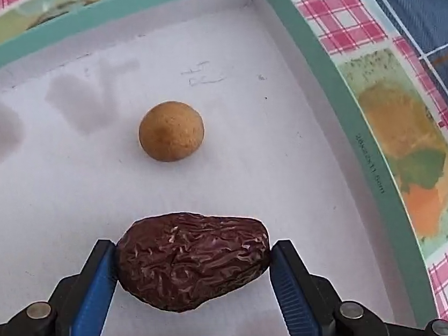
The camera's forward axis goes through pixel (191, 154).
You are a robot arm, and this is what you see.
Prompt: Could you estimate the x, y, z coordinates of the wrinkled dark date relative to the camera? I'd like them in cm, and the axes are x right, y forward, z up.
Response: (0.1, 10.0, -3.0)

